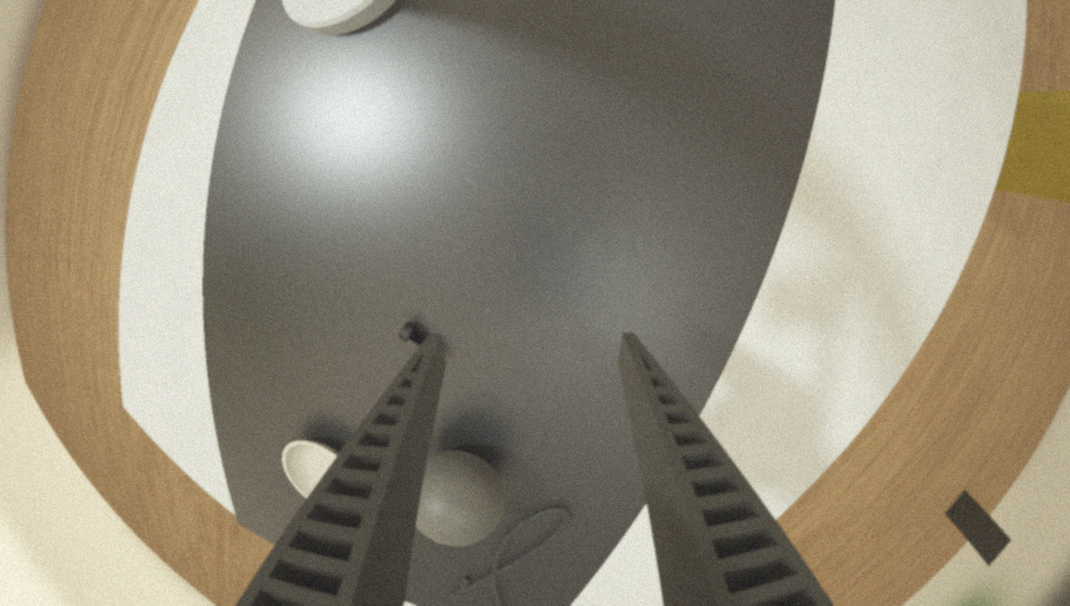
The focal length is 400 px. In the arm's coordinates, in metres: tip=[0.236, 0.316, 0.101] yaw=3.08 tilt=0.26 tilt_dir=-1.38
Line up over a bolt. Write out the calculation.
Bolt: pixel (411, 333)
Spot straight below the gripper: (541, 288)
Gap right in the picture ≈ -0.078 m
Gap up in the picture ≈ -0.027 m
Picture right, in the arm's axes = (cos(yaw), sin(yaw)) = (cos(3.08), sin(3.08)) = (-0.998, 0.062)
Picture up, in the arm's axes = (-sin(yaw), cos(yaw)) = (-0.062, -0.998)
Move = gap right × picture right + gap up × picture up = -0.078 × (-0.998, 0.062) + (-0.027) × (-0.062, -0.998) = (0.080, 0.022) m
New position = tip + move = (0.236, 0.316) + (0.080, 0.022) = (0.316, 0.338) m
Distance to move = √(0.080² + 0.022²) = 0.083 m
Lined up already (within 0.02 m)? 0.083 ≥ 0.02, so no
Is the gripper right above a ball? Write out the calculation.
Ball: pixel (459, 499)
Spot straight below the gripper: (541, 288)
Gap right in the picture ≈ -0.045 m
Gap up in the picture ≈ -0.114 m
Picture right, in the arm's axes = (cos(yaw), sin(yaw)) = (cos(3.08), sin(3.08)) = (-0.998, 0.062)
Picture up, in the arm's axes = (-sin(yaw), cos(yaw)) = (-0.062, -0.998)
Move = gap right × picture right + gap up × picture up = -0.045 × (-0.998, 0.062) + (-0.114) × (-0.062, -0.998) = (0.052, 0.111) m
New position = tip + move = (0.236, 0.316) + (0.052, 0.111) = (0.288, 0.427) m
Distance to move = √(0.052² + 0.111²) = 0.123 m
Lined up (within 0.02 m)? 0.123 ≥ 0.02, so no
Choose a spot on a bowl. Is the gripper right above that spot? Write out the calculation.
Bowl: pixel (307, 463)
Spot straight below the gripper: (541, 288)
Gap right in the picture ≈ -0.200 m
Gap up in the picture ≈ -0.155 m
Picture right, in the arm's axes = (cos(yaw), sin(yaw)) = (cos(3.08), sin(3.08)) = (-0.998, 0.062)
Picture up, in the arm's axes = (-sin(yaw), cos(yaw)) = (-0.062, -0.998)
Move = gap right × picture right + gap up × picture up = -0.200 × (-0.998, 0.062) + (-0.155) × (-0.062, -0.998) = (0.209, 0.142) m
New position = tip + move = (0.236, 0.316) + (0.209, 0.142) = (0.445, 0.458) m
Distance to move = √(0.209² + 0.142²) = 0.253 m
Lined up (within 0.02 m)? 0.253 ≥ 0.02, so no
